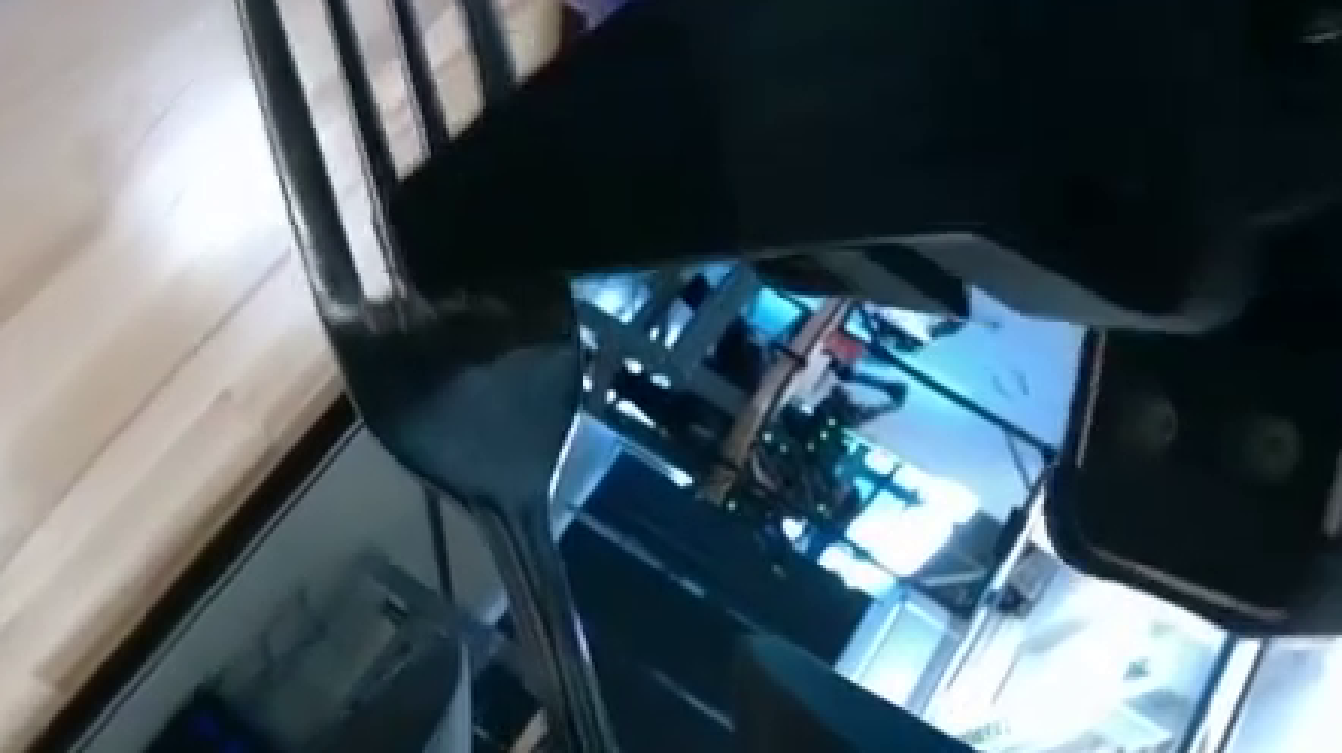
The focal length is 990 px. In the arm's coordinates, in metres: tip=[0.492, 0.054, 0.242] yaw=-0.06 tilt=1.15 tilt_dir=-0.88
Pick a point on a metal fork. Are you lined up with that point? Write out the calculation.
Metal fork: at (456, 362)
Where the gripper would land, going straight down: (536, 634)
Error right in the picture ≈ 0.019 m (measured in the arm's xy plane; from this camera angle, the point appears left of the landing spot)
Error up in the picture ≈ 0.013 m
Picture right, in the arm's axes = (cos(yaw), sin(yaw)) = (cos(-0.06), sin(-0.06)) = (0.998, -0.060)
Picture up, in the arm's axes = (-sin(yaw), cos(yaw)) = (0.060, 0.998)
Move = error right · picture right + error up · picture up = 0.019 · (0.998, -0.060) + 0.013 · (0.060, 0.998) = (0.020, 0.012) m
Target = tip + move = (0.492, 0.054) + (0.020, 0.012) = (0.512, 0.066) m
Length of the move = √(0.020² + 0.012²) = 0.023 m
Lined up (within 0.02 m)? 0.023 ≥ 0.02, so no
